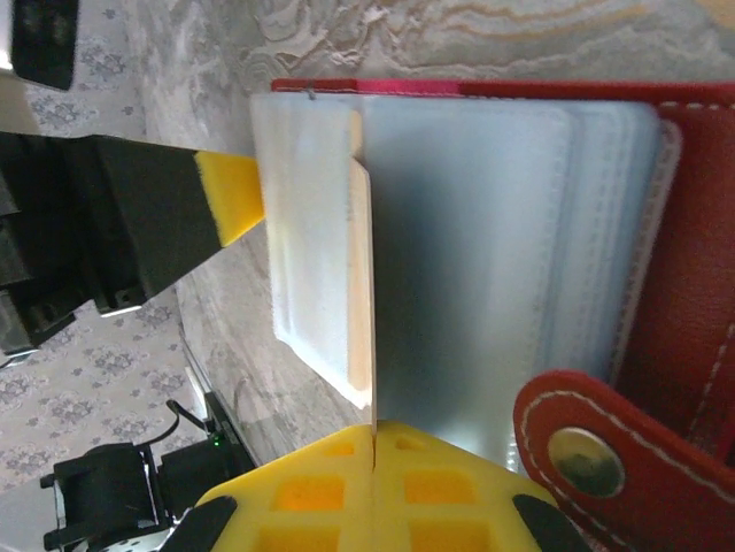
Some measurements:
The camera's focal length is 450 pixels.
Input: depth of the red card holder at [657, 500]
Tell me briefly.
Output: Estimated at 2.2 inches.
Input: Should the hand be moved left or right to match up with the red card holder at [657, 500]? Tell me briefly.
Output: Right for the red card holder at [657, 500].
